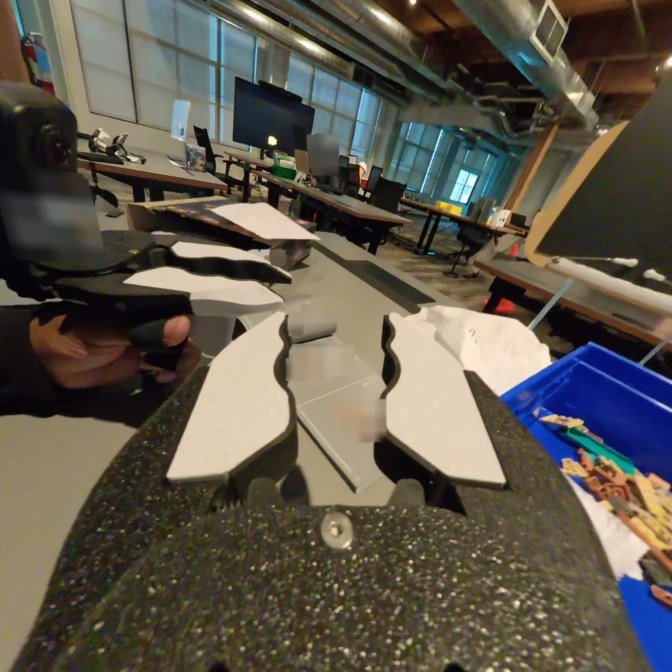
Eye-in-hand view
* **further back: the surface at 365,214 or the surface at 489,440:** The surface at 365,214.
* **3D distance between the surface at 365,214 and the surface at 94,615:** 2.62 m.
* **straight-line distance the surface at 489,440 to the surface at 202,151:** 2.42 m.
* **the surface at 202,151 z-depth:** 1.90 m.
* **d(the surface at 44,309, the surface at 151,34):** 7.65 m.
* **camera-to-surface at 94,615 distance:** 0.04 m.
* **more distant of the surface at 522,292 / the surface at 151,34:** The surface at 151,34.
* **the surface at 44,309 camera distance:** 0.19 m.
